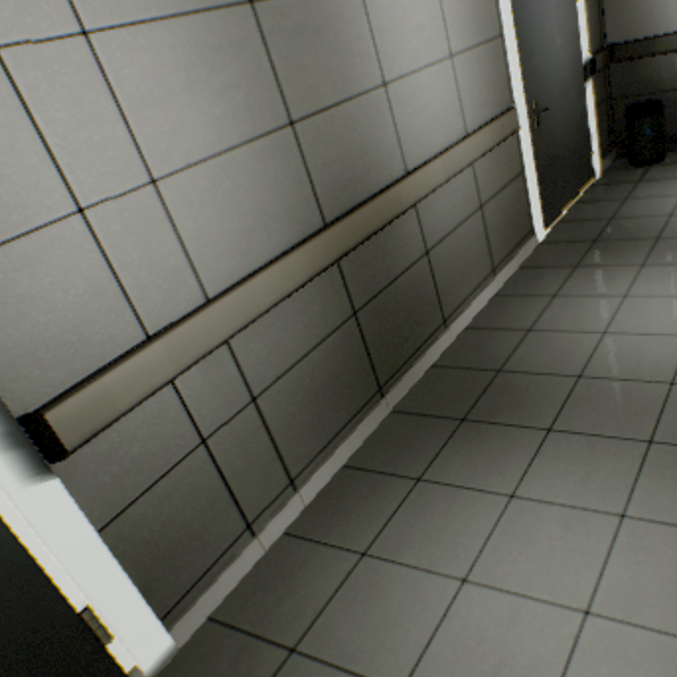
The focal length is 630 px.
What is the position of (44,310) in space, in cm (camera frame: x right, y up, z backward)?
(-91, 8, -223)

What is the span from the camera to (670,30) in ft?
19.9

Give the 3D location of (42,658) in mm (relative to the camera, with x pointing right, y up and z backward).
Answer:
(-955, -1068, -2208)

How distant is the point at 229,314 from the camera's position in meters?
2.73

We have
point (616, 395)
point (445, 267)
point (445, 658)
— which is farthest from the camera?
point (445, 267)

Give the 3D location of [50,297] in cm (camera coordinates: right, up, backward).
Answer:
(-90, 12, -224)

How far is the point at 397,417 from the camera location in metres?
3.60

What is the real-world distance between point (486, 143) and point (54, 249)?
3100 mm

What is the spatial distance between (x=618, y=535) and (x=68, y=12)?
266 cm

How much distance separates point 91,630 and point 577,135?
5.63m

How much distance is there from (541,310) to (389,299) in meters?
1.22

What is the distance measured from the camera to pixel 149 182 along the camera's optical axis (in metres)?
2.50

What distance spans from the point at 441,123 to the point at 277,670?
3.22 meters

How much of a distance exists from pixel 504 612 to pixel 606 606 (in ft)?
1.22

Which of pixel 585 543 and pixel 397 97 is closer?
pixel 585 543

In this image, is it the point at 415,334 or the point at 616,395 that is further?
the point at 415,334

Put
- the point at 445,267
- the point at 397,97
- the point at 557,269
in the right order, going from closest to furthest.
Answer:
1. the point at 397,97
2. the point at 445,267
3. the point at 557,269

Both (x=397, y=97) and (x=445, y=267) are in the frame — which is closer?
(x=397, y=97)

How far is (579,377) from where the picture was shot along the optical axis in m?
3.36

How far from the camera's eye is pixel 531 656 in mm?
2005

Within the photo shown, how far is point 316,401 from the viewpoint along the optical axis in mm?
3223

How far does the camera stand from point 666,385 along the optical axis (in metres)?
3.05

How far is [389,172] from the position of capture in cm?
364
